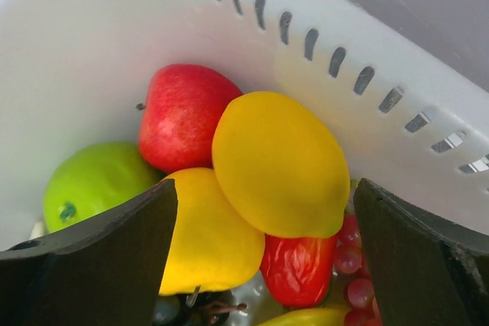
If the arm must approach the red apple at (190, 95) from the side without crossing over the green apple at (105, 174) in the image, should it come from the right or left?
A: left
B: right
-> B
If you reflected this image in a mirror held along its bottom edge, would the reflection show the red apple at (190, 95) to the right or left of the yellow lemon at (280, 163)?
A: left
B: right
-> A
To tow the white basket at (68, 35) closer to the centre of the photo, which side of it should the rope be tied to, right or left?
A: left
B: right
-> B
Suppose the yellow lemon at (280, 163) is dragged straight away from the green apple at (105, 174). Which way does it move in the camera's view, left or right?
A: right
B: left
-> A
